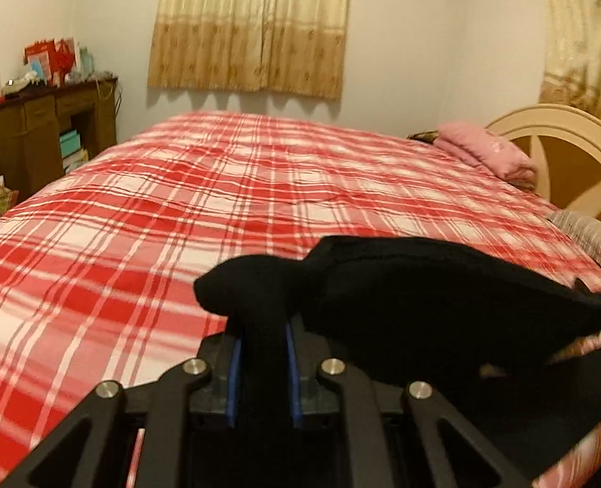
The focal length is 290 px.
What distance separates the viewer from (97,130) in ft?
5.439

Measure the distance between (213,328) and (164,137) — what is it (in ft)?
2.331

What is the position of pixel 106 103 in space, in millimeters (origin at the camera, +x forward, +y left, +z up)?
(1678, 1490, 1121)

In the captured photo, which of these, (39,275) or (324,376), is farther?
(39,275)

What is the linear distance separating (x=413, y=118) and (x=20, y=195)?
296.1 centimetres

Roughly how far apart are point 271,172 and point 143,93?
2072 millimetres

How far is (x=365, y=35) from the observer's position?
6.036 ft

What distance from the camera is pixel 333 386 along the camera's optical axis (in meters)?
0.070

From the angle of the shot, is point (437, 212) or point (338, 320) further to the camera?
point (437, 212)

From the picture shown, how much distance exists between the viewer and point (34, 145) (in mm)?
1015

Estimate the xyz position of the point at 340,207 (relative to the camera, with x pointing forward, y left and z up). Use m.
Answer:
(0.530, -0.075, 0.067)

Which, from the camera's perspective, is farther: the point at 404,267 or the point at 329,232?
the point at 329,232

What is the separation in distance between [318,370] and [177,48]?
8.006 feet

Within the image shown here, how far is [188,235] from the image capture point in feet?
1.189

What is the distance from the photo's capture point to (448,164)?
116.1 centimetres

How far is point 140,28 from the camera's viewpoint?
1.576m

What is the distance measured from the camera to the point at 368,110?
2189 millimetres

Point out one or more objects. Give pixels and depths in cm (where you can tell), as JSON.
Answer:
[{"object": "pink folded blanket", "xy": [488, 150], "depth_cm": 117.9}, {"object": "cream headboard", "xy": [572, 153]}, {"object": "black pants", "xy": [436, 294], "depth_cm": 14.4}, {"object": "brown desk", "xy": [42, 134], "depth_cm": 106.6}]
